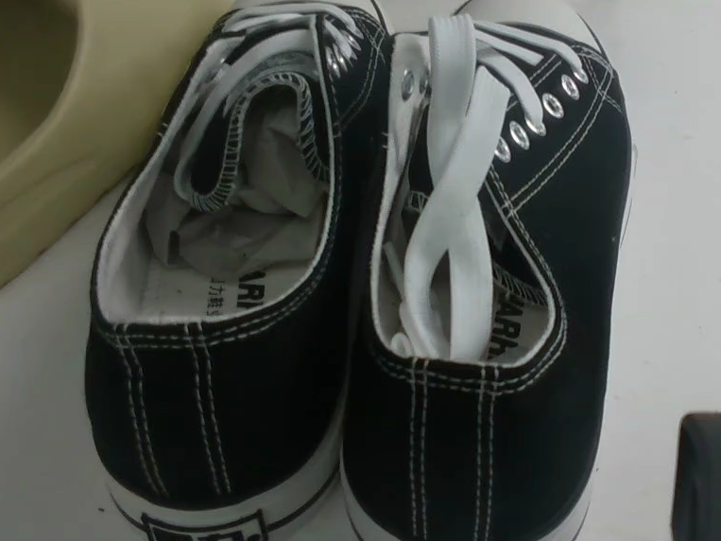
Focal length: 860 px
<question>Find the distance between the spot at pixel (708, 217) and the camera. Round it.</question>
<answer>33 cm</answer>
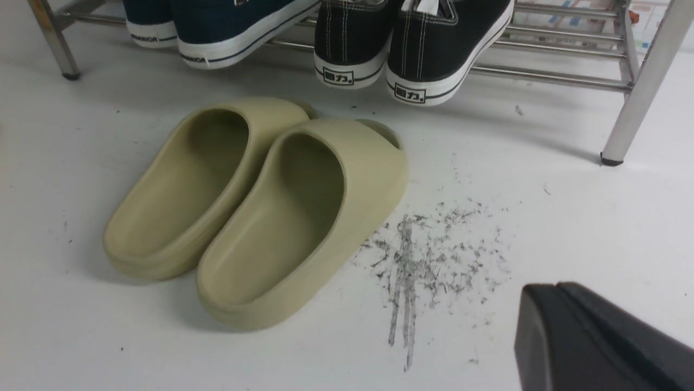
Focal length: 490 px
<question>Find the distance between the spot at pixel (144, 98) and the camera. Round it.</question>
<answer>60 cm</answer>
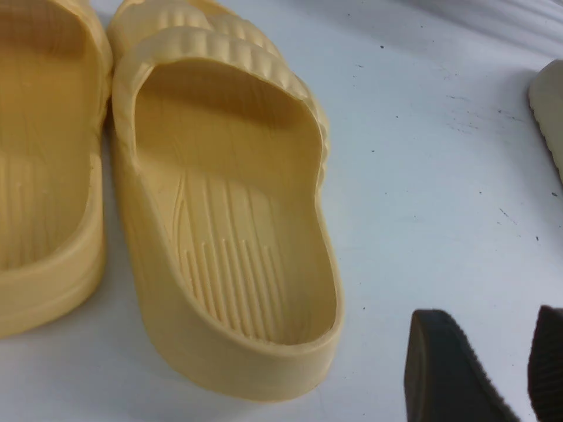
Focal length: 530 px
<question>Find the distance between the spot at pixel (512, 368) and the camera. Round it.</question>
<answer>27 cm</answer>
